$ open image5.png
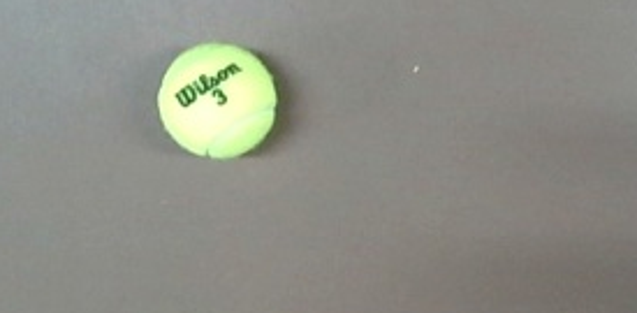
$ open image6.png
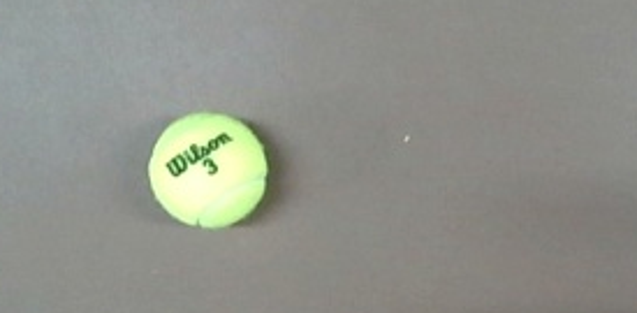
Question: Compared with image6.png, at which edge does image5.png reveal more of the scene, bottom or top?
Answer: bottom

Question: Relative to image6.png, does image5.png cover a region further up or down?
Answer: down

